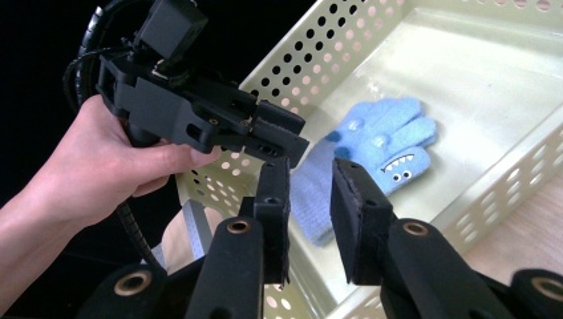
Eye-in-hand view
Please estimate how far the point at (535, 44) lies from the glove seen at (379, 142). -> Best guess: 12.9 cm.
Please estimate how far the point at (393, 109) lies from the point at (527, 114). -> Best guess: 8.5 cm.
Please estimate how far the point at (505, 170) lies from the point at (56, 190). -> Best guess: 24.9 cm.
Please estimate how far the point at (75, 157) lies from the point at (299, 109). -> Best guess: 20.2 cm.
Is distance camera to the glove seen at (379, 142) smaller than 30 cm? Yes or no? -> Yes
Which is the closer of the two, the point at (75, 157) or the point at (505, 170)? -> The nearer one is the point at (505, 170).
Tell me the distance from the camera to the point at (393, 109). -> Approximately 23.4 cm.
